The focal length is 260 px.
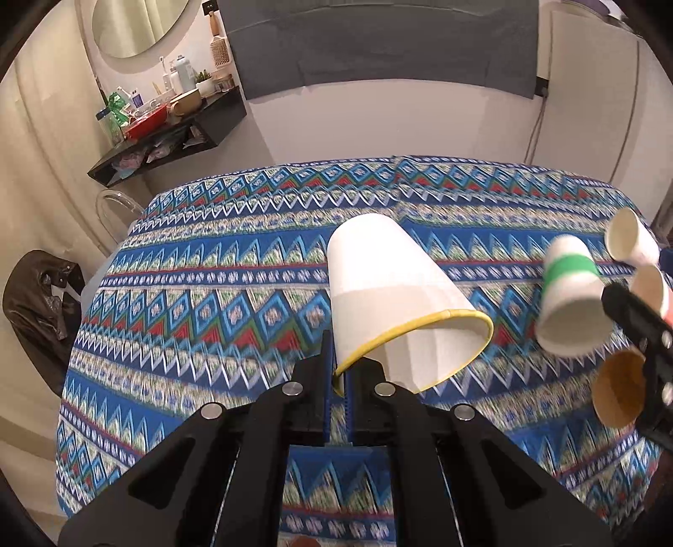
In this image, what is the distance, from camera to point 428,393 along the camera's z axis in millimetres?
163

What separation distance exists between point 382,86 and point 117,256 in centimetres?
93.2

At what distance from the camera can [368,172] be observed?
329 mm

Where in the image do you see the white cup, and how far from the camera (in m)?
(394, 294), 0.099 m

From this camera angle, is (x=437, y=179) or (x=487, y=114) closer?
(x=437, y=179)

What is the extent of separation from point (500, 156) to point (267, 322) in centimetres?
117.9

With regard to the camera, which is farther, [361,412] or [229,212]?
[229,212]

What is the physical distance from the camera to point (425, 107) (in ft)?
2.55

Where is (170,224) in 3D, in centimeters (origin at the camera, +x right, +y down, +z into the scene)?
(-24.9, -7.4, 32.7)

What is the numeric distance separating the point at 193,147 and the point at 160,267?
2.111 ft

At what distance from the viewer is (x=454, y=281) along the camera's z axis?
215 mm

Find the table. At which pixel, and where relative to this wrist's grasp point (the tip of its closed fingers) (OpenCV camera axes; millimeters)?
[202,302], offset (-135, -6, 106)

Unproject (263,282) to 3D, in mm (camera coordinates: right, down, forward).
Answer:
(-69, 8, 241)

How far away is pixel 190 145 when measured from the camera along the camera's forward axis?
0.70 metres

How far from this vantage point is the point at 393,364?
13.7 centimetres

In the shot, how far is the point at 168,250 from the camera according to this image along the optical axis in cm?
29.4

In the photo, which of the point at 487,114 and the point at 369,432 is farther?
the point at 487,114

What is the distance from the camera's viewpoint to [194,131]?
67.6 centimetres

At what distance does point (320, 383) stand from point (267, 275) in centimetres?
17.8
